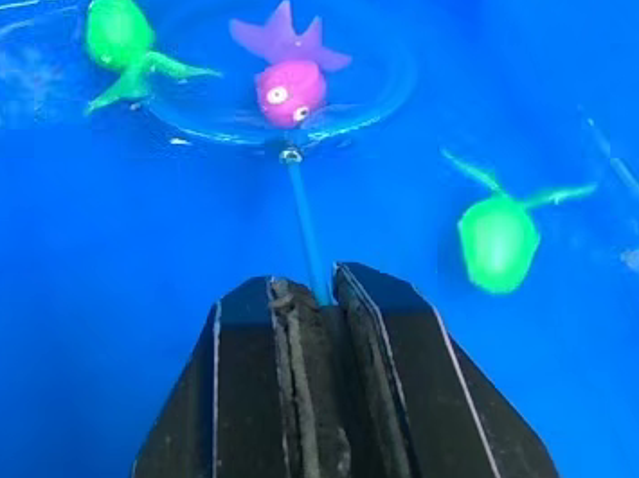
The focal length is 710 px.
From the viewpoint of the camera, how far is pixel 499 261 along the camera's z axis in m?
0.163

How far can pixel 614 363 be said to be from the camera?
16.8 cm

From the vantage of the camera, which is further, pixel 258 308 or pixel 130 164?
pixel 130 164

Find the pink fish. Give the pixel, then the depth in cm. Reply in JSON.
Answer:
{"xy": [288, 87], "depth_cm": 16.9}

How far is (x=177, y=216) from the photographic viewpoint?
166 mm

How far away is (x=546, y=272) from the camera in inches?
6.99

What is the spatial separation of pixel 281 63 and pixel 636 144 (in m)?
0.089

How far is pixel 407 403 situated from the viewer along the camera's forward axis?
6.4cm

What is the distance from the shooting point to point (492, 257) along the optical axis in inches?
6.42

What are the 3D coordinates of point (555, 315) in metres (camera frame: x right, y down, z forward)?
(0.056, 0.018, 0.173)

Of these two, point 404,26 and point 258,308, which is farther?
point 404,26

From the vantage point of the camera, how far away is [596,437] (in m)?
0.159

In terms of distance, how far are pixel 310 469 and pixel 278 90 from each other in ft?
0.389

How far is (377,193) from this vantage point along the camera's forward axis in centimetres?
17.8

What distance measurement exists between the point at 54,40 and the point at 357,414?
0.543 feet

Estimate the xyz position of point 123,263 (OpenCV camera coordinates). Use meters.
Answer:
(-0.046, 0.006, 0.163)

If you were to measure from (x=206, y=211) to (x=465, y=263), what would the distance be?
6.3 cm
